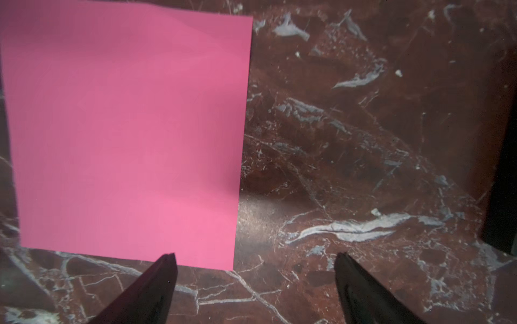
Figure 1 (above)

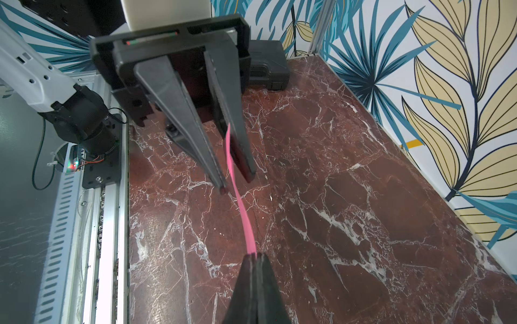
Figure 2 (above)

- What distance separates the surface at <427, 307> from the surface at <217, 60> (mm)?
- 515 mm
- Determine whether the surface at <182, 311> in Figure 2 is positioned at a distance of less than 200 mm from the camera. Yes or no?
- no
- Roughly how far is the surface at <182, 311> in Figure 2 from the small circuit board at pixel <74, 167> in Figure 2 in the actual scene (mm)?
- 384 mm
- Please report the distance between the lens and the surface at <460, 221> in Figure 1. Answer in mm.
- 149 mm
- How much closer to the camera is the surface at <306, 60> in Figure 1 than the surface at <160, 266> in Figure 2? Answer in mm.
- 204 mm
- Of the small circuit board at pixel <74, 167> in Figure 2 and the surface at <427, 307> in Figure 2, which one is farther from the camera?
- the small circuit board at pixel <74, 167> in Figure 2
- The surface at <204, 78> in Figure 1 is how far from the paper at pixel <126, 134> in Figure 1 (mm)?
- 76 mm
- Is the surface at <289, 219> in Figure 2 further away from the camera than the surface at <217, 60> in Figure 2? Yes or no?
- yes
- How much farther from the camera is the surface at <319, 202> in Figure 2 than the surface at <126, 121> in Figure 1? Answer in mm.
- 279 mm
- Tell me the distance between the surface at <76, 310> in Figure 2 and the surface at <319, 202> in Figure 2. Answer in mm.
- 481 mm
